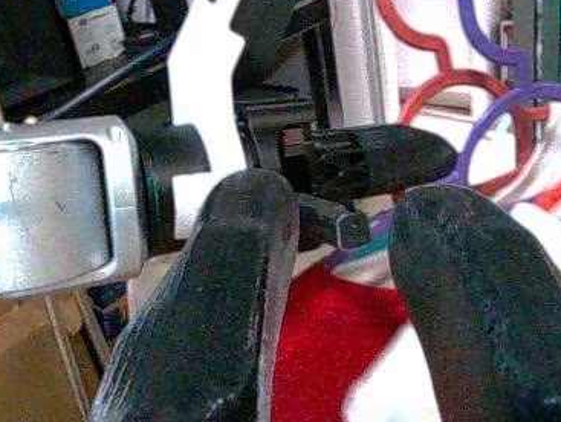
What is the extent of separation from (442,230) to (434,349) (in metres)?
0.016

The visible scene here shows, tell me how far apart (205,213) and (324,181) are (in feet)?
0.500

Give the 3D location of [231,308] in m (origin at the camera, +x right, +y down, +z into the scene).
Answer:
(-0.005, 0.010, 0.066)

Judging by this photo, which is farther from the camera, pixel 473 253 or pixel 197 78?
pixel 197 78

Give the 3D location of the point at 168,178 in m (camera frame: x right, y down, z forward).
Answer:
(-0.038, -0.011, 0.210)

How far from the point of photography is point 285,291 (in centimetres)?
8.9

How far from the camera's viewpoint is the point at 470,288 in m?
0.071

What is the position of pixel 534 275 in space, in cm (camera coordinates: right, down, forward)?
(2.9, 0.7, 7.0)

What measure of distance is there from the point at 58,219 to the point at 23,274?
0.021 m

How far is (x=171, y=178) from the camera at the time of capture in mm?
210

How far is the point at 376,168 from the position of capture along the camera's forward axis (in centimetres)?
24.6

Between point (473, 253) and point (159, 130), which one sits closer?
point (473, 253)

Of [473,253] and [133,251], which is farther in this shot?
[133,251]

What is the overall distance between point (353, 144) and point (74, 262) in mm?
113

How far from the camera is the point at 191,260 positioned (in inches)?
2.91

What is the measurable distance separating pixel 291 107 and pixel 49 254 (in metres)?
0.099

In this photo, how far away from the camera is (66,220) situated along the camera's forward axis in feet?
0.649

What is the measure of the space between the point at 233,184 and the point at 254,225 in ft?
0.047

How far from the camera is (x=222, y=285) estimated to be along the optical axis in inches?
2.72

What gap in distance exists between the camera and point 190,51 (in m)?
0.216

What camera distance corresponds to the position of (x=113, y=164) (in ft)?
0.651
